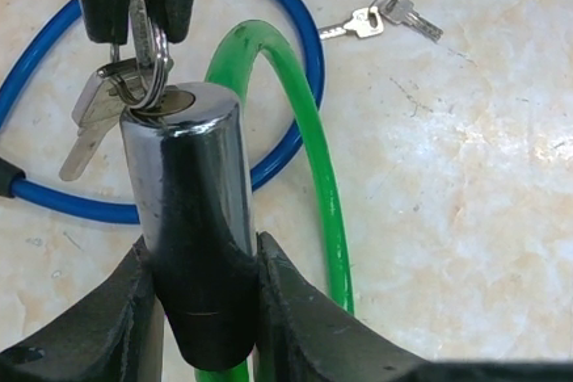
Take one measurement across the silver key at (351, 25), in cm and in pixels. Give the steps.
True size ≈ 4.0 cm
Endpoints: (319, 34), (381, 18)
Apparent size = √((381 - 319)² + (34 - 18)²) = 64 px
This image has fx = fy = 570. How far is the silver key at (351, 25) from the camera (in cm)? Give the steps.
Distance from the camera = focal length × true size / apparent size = 570 × 4.0 / 64 = 35.6 cm
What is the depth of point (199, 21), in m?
0.373
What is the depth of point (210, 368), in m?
0.117
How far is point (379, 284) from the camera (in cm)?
31.8
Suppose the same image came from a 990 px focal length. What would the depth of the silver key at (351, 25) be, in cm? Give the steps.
Distance from the camera = focal length × true size / apparent size = 990 × 4.0 / 64 = 61.9 cm
